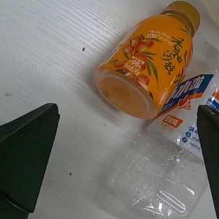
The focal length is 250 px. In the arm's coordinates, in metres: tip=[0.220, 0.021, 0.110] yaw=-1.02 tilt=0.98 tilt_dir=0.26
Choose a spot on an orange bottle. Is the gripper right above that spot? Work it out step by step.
Orange bottle: pixel (149, 67)
Spot straight below the gripper: (88, 103)
Gap right in the image ~ 0.031 m
Gap up in the image ~ 0.030 m
Image right, in the arm's axes = (cos(yaw), sin(yaw)) = (cos(-1.02), sin(-1.02)) = (0.523, -0.852)
Image up, in the arm's axes = (-sin(yaw), cos(yaw)) = (0.852, 0.523)
Move = gap right * image right + gap up * image up = 0.031 * (0.523, -0.852) + 0.030 * (0.852, 0.523) = (0.042, -0.011) m
Goal = tip + move = (0.220, 0.021) + (0.042, -0.011) = (0.262, 0.010) m
Distance to move = sqrt(0.042**2 + (-0.011)**2) = 0.043 m
Lined up (within 0.02 m)? 0.043 >= 0.02, so no
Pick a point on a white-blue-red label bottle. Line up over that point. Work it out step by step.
White-blue-red label bottle: pixel (191, 137)
Spot straight below the gripper: (88, 103)
Gap right in the image ~ 0.074 m
Gap up in the image ~ -0.028 m
Image right, in the arm's axes = (cos(yaw), sin(yaw)) = (cos(-1.02), sin(-1.02)) = (0.523, -0.852)
Image up, in the arm's axes = (-sin(yaw), cos(yaw)) = (0.852, 0.523)
Move = gap right * image right + gap up * image up = 0.074 * (0.523, -0.852) + (-0.028) * (0.852, 0.523) = (0.015, -0.078) m
Goal = tip + move = (0.220, 0.021) + (0.015, -0.078) = (0.235, -0.057) m
Distance to move = sqrt(0.015**2 + (-0.078)**2) = 0.079 m
Lined up before moving (within 0.02 m)? 0.079 >= 0.02, so no
